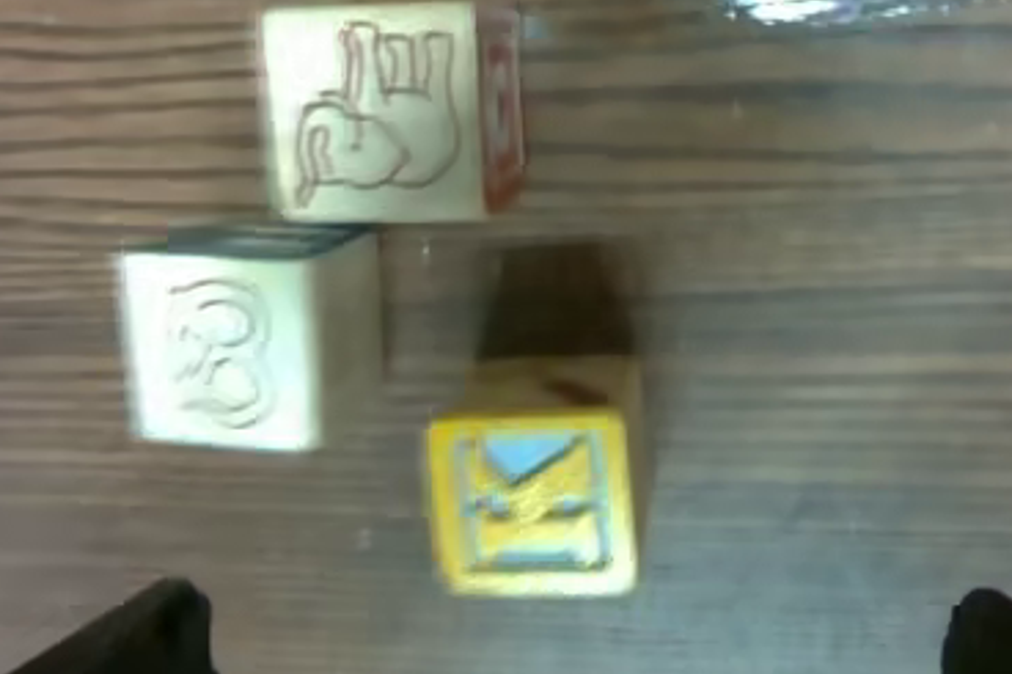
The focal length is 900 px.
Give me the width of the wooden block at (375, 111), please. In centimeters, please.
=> 3.7
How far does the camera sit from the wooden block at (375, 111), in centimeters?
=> 12.3
